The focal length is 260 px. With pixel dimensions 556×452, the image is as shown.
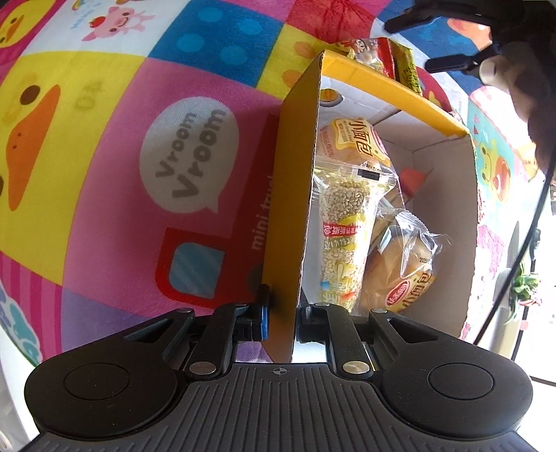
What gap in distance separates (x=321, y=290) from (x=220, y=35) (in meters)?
0.23

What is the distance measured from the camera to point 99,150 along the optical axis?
0.489ft

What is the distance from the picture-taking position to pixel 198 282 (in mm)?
174

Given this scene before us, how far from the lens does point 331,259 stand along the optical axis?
15.2 cm

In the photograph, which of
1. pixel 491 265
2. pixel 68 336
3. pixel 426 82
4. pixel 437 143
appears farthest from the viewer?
pixel 491 265

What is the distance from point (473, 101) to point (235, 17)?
0.38 m

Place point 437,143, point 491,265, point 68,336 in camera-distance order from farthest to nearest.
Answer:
point 491,265 > point 437,143 > point 68,336

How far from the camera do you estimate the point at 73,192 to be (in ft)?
0.47

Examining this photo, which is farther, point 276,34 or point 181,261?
point 276,34

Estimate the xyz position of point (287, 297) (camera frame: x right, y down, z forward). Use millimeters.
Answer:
(3, 30, 119)

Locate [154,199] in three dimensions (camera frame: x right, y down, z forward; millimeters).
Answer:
(-87, -23, 164)

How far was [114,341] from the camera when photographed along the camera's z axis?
0.202 ft

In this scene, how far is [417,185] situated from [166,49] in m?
0.24

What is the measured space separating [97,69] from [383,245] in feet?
0.88

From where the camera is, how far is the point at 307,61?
0.673 feet

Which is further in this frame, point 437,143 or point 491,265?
point 491,265

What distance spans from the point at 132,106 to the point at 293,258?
164 mm

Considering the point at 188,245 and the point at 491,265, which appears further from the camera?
the point at 491,265

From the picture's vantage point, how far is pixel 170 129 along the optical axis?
16.7 cm

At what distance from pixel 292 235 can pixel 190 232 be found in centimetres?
8.1

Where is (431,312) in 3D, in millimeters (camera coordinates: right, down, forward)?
(128, 68, 186)

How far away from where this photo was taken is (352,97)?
0.16m

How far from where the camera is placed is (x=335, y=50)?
8.25 inches
